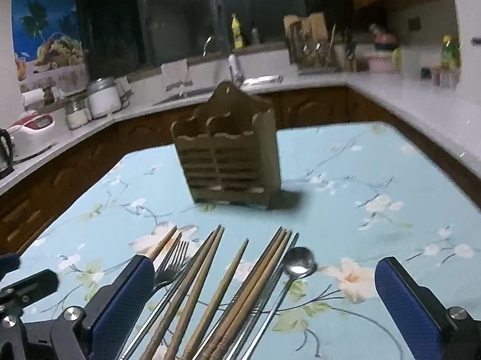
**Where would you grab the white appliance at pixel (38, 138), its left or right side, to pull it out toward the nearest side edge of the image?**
left

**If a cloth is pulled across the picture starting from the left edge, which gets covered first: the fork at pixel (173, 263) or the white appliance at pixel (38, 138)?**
the white appliance

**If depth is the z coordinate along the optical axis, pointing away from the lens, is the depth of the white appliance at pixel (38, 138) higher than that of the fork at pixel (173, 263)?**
yes

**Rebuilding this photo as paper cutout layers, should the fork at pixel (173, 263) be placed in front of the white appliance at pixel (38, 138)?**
yes

